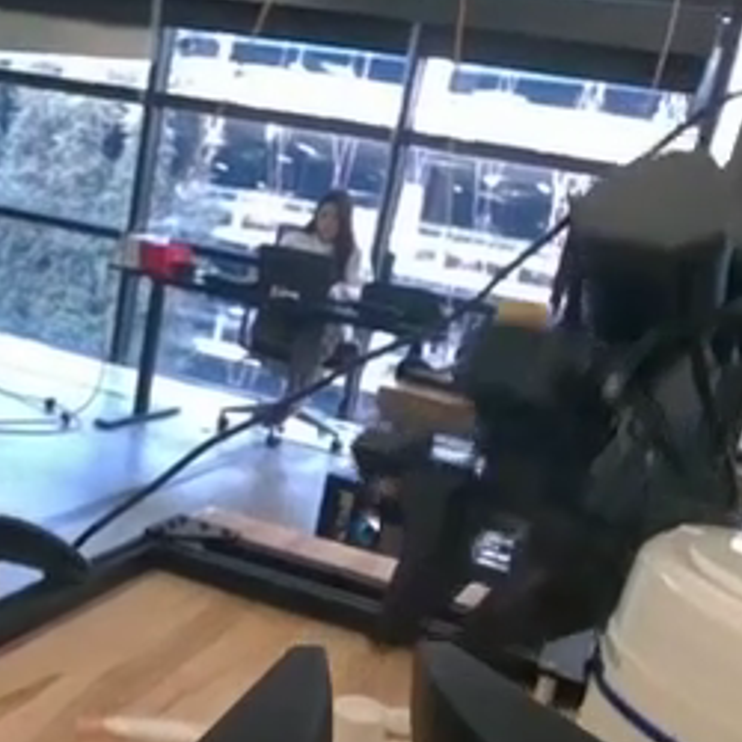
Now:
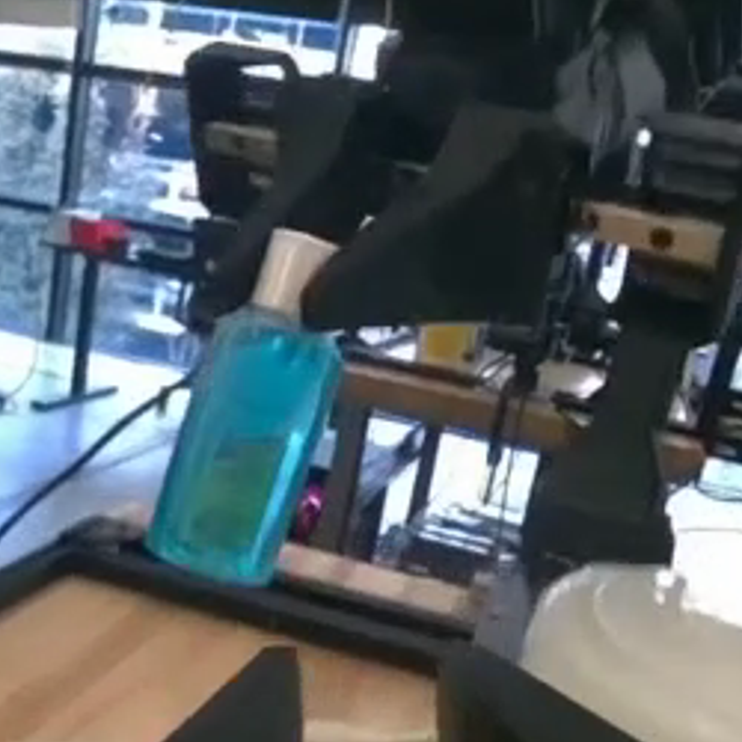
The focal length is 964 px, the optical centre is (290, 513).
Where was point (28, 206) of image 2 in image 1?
[96, 231]
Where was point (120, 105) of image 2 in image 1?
[188, 134]
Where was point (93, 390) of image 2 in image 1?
[156, 410]
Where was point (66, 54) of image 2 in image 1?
[138, 84]
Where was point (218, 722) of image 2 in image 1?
on the gripper
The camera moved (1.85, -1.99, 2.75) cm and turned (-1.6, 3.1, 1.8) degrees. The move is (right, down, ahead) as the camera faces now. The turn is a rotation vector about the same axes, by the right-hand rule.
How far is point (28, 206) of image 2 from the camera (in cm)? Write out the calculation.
Match in image 1: (96, 231)
Lens distortion: small
Without the rotation = (96, 231) rotated by (1.6, -3.1, -1.8) degrees = (30, 205)
Parallax in x = 30 - 28 = 2 px, too small to triangulate
Estimated depth ≈ 486.3 cm
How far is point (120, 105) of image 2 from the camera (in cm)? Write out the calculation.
Match in image 1: (188, 134)
Lens distortion: small
Without the rotation = (188, 134) rotated by (1.6, -3.1, -1.8) degrees = (121, 104)
Parallax in x = 121 - 120 = 1 px, too small to triangulate
Estimated depth ≈ 461.7 cm
